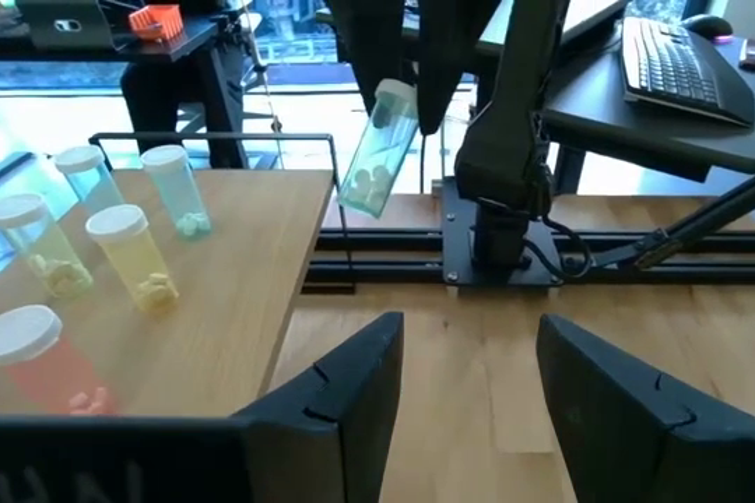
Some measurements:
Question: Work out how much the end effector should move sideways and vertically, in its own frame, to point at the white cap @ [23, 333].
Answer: 17.4cm left; 3.5cm down

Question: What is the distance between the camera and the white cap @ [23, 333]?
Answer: around 17.9cm

